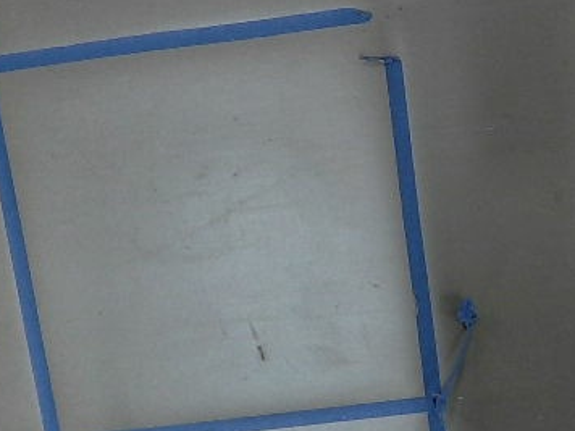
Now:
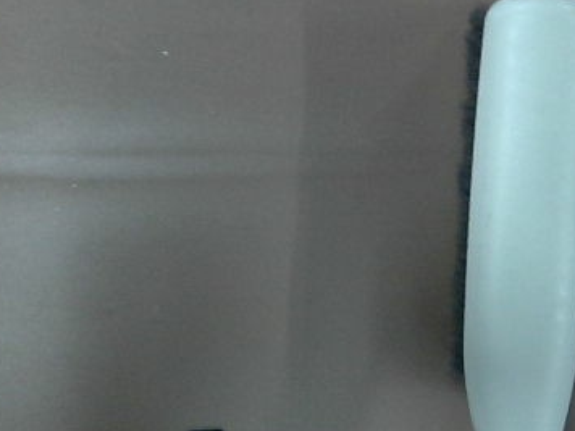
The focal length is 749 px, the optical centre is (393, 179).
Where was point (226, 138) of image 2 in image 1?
out of view
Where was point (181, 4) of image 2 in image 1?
out of view
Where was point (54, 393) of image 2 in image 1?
out of view
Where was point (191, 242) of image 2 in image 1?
out of view
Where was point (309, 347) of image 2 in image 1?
out of view
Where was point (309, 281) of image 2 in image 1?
out of view
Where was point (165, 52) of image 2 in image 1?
out of view
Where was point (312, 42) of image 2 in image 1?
out of view
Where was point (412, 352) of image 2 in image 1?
out of view
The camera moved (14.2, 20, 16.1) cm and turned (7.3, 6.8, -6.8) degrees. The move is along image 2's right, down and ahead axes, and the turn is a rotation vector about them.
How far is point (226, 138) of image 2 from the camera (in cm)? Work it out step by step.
Same point in image 1: out of view, so can't triangulate
Estimated depth ~ 28.8 cm
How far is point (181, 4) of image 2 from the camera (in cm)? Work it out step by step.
Same point in image 1: out of view, so can't triangulate
Estimated depth ~ 28.7 cm
